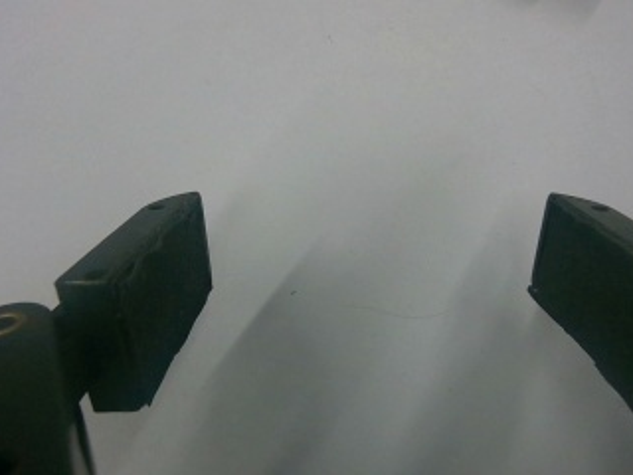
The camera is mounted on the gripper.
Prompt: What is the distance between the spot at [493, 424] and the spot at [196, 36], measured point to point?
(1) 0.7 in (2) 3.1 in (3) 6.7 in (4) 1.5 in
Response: (3) 6.7 in

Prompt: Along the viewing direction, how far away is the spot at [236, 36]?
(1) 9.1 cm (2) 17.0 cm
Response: (2) 17.0 cm

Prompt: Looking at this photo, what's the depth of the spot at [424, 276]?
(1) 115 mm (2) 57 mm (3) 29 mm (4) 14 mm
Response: (1) 115 mm

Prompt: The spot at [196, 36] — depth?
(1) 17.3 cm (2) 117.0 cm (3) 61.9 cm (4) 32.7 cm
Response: (1) 17.3 cm

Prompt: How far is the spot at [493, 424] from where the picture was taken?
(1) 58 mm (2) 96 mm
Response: (2) 96 mm

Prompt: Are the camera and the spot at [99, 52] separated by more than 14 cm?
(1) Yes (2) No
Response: (1) Yes

